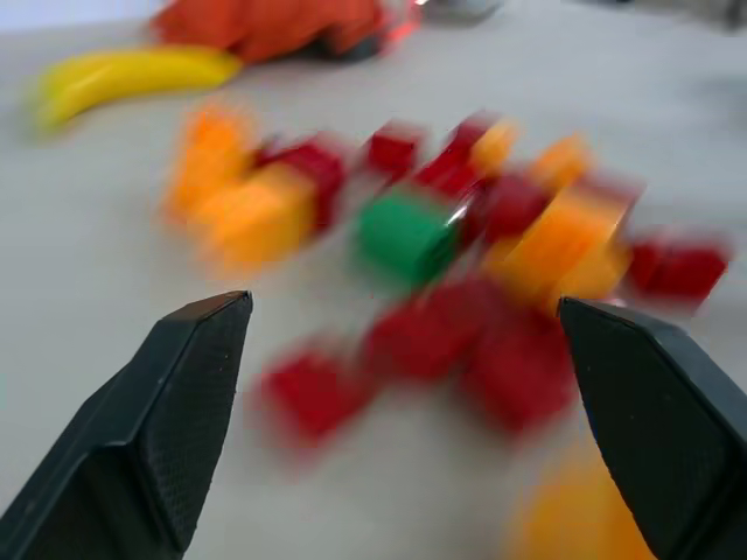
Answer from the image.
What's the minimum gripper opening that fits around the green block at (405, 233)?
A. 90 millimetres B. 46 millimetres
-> B
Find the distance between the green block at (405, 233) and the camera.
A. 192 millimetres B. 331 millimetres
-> A
